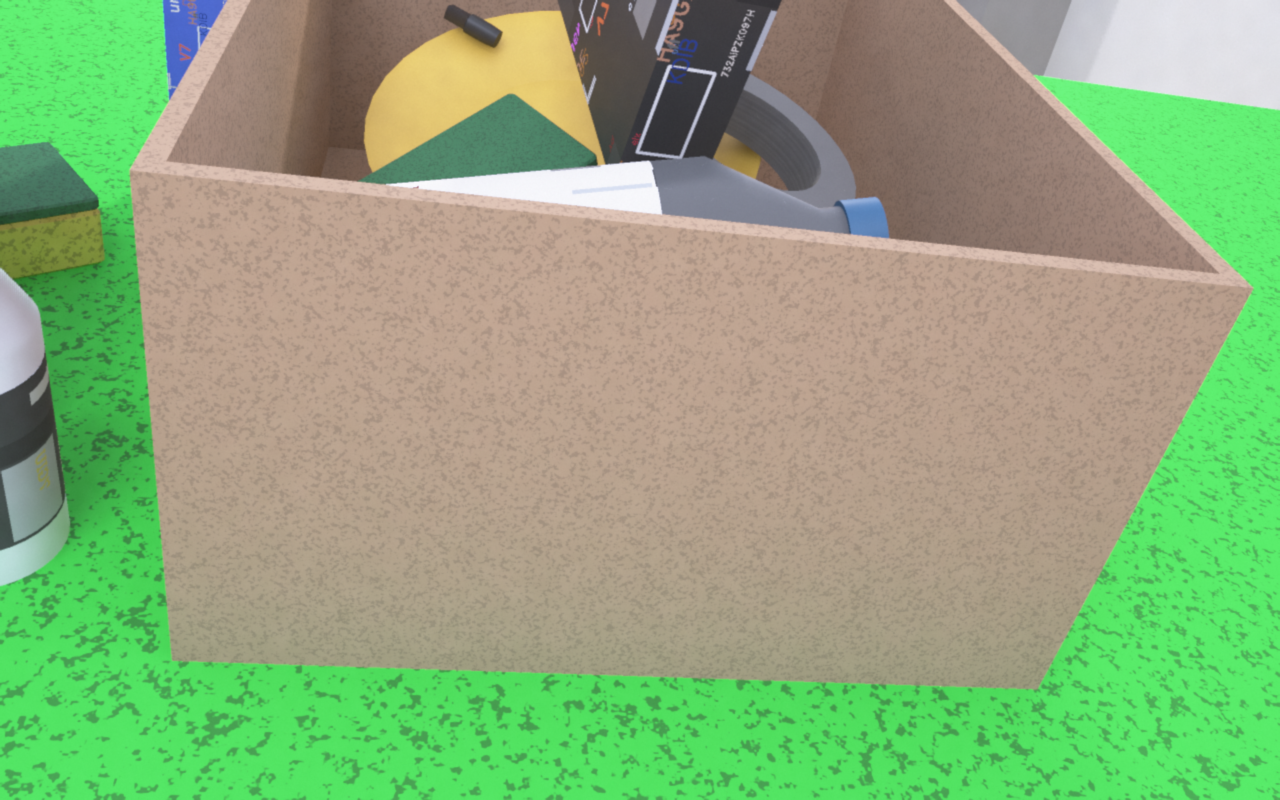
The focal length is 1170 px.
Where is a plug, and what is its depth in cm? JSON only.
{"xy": [474, 26], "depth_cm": 60.1}
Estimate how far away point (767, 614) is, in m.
0.389
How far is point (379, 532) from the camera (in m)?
0.350
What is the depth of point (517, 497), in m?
0.348
